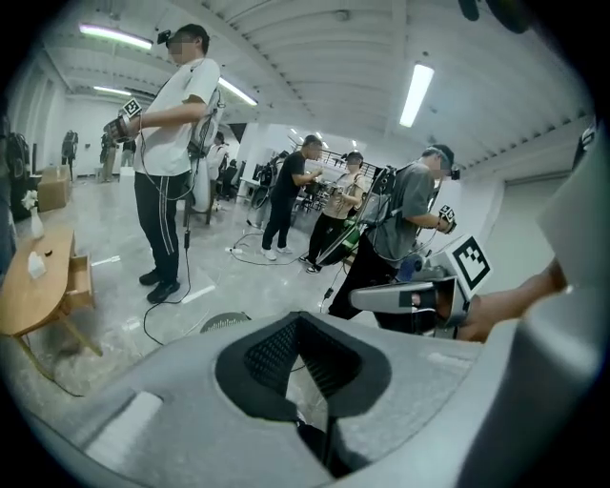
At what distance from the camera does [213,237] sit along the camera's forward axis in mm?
1908

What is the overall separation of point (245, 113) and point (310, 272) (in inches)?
199.73

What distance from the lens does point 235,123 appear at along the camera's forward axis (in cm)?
420.9

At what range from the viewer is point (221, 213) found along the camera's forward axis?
288.2 centimetres

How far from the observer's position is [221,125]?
14.466 feet

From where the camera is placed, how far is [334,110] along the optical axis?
2.36 metres

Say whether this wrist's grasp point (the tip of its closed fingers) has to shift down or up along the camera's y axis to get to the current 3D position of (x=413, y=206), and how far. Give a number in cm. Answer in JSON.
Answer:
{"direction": "up", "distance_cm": 25.3}

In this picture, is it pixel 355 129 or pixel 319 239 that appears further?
pixel 355 129

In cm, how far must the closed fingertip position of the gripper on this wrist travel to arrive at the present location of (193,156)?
101.2

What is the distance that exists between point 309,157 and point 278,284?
1.51 metres

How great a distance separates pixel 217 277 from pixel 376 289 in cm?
150.7

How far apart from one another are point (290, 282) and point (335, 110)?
3404 millimetres

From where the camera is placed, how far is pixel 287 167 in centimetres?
150.8

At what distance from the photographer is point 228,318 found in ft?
2.39

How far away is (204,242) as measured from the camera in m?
1.72

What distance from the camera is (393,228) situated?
0.79 meters

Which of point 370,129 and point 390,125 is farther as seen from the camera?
point 370,129

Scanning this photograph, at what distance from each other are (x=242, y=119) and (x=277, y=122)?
142.4cm

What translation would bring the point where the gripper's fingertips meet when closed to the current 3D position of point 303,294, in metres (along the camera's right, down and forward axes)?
(0.002, 0.548, 1.434)

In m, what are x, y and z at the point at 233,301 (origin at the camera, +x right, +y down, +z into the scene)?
(-0.607, 0.530, 1.134)

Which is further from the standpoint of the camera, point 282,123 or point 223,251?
point 282,123

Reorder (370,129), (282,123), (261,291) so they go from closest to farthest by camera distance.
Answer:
(261,291), (370,129), (282,123)

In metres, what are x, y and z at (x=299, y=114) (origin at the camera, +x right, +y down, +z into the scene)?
(-0.072, -3.197, 2.955)

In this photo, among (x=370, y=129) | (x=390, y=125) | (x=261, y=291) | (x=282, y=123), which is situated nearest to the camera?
(x=261, y=291)

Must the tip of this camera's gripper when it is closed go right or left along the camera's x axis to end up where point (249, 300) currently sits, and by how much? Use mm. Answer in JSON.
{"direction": "left", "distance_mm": 493}

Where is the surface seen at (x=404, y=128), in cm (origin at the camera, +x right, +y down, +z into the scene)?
(191.2, -212.4, 195.0)

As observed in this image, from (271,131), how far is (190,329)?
16.899ft
